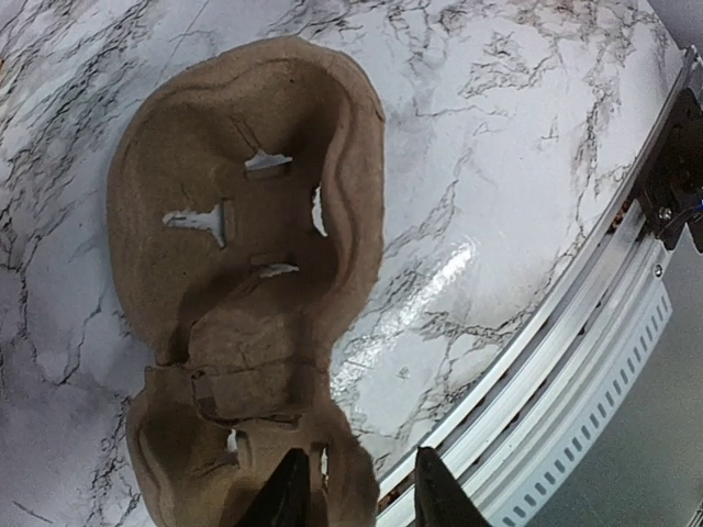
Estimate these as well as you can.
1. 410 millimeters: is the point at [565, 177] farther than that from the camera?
no
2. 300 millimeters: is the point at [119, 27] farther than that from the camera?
no
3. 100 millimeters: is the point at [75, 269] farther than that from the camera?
yes
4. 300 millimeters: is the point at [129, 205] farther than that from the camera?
no
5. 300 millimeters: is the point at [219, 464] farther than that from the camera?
no
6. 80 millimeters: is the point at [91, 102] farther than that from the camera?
yes
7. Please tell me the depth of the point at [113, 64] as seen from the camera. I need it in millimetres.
142
